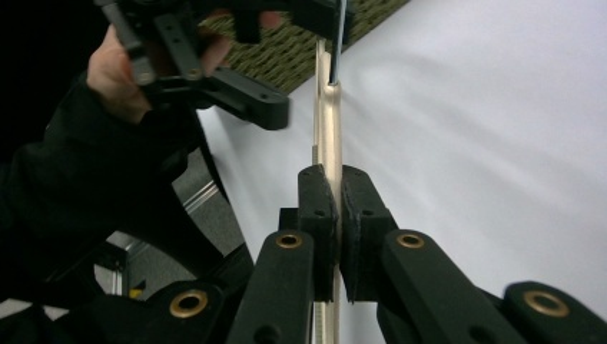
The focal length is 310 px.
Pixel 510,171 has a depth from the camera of 7.7 inches.
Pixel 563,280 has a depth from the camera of 6.0 inches.
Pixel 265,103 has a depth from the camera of 5.6 inches.
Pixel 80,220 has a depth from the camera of 12.7 inches.
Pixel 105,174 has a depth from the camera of 11.5 inches.
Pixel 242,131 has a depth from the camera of 14.8 inches.
